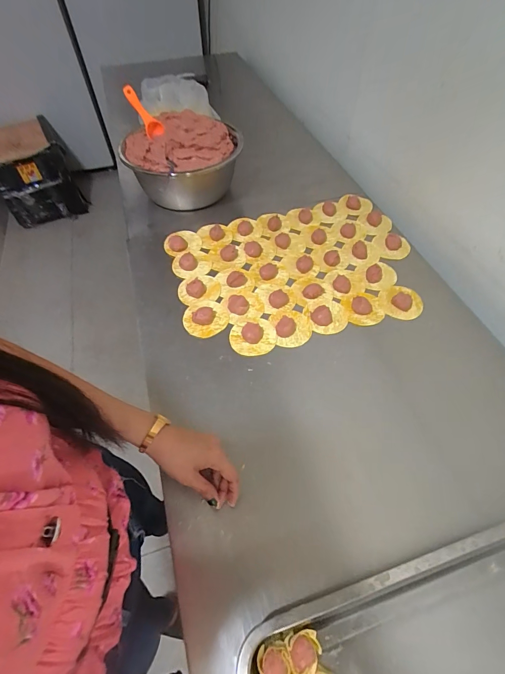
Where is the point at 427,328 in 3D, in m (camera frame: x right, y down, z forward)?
(0.318, -0.016, 0.624)

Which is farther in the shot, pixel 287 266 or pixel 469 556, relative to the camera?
pixel 287 266

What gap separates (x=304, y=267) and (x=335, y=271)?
0.065 m

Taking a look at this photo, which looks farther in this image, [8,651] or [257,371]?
[257,371]

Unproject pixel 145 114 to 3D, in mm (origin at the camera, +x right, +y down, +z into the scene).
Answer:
(-239, -496, 770)

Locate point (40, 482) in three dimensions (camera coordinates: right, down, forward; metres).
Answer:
(-0.136, 0.093, 0.220)

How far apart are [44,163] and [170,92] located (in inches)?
51.62

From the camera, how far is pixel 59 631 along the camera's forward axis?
0.829ft

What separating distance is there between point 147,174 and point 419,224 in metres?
0.634

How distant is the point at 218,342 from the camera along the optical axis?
619 millimetres

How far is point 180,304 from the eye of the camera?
2.235 ft

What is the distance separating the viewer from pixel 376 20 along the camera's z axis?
1.639 ft

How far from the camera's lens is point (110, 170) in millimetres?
2380

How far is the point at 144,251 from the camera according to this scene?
782 mm

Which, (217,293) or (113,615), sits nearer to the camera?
(113,615)

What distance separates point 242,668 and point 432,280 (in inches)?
26.06

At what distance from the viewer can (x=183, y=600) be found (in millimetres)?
413

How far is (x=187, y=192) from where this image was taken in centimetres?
84.0

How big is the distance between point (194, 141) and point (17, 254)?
71.01 inches

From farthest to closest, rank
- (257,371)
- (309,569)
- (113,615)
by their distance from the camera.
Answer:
(257,371)
(309,569)
(113,615)

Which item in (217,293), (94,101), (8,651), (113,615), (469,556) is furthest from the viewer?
(94,101)

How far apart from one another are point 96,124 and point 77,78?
0.258m

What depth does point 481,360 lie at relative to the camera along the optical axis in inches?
22.96
